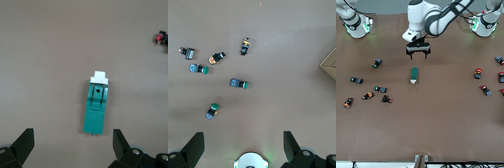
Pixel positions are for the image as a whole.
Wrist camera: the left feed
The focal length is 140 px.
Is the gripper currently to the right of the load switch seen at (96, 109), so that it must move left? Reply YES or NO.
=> NO.
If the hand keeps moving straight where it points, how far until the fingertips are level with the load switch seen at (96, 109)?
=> 13.5 cm.
